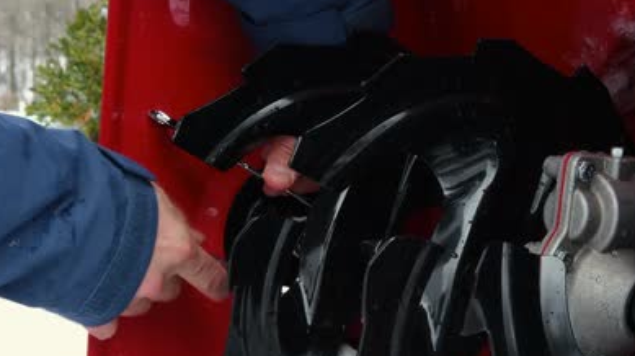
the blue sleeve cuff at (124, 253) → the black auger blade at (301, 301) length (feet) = 0.5
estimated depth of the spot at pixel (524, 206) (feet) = 4.1
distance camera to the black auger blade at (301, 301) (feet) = 4.4
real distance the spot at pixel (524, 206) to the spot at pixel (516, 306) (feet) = 0.6
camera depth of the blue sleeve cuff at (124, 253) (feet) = 4.1
